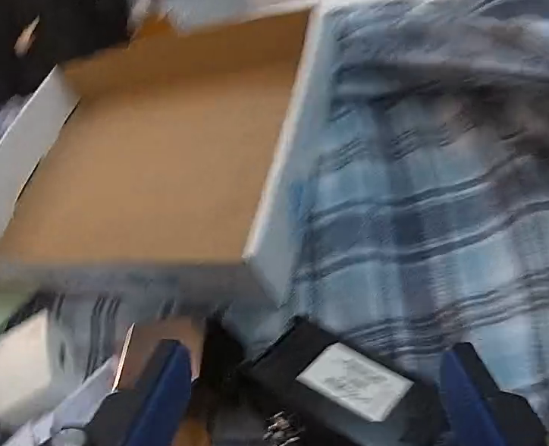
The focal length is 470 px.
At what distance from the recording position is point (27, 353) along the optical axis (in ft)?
0.661

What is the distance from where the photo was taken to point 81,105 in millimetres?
369

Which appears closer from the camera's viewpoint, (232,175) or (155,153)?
(232,175)

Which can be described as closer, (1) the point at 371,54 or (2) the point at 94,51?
(1) the point at 371,54

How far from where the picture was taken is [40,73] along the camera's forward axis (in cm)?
137.0

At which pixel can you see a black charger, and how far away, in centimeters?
(351, 397), 14.1 centimeters

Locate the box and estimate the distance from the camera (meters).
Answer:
(160,146), 0.299 meters

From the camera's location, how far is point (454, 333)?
0.161 metres

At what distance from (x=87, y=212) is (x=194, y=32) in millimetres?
140

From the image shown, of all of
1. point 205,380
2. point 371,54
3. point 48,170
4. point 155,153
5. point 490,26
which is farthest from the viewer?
point 48,170

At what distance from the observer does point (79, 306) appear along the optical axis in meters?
0.236

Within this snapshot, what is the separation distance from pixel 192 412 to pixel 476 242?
134 mm

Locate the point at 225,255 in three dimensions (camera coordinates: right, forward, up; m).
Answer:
(-0.024, 0.225, -0.016)

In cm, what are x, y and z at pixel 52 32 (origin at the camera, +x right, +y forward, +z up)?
(-72.7, 129.8, 61.0)

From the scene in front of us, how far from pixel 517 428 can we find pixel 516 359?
85 mm

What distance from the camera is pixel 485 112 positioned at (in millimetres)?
224

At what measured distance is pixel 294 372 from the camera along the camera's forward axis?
5.94 inches

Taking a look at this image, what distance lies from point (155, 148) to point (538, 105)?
23.1 cm

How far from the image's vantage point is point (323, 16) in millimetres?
256
